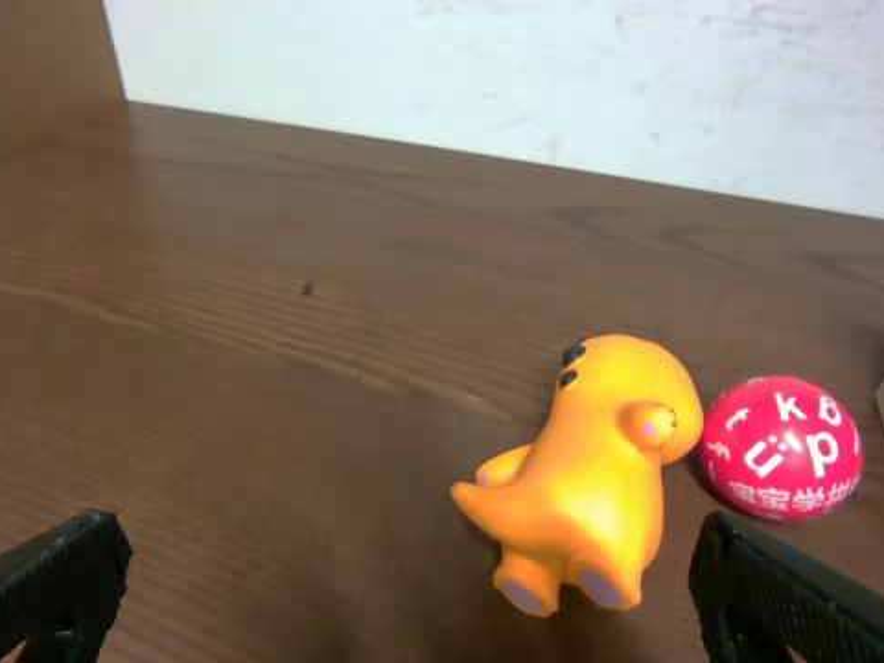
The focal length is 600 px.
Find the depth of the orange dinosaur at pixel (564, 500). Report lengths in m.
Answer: 0.210 m
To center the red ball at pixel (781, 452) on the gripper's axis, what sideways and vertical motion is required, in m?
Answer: 0.158 m to the right, then 0.080 m down
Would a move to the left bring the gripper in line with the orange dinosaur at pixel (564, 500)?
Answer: nope
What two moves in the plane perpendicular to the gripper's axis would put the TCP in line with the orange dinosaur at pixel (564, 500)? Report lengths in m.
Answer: 0.058 m to the right, then 0.073 m down
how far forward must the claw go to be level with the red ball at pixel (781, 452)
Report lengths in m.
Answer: 0.128 m
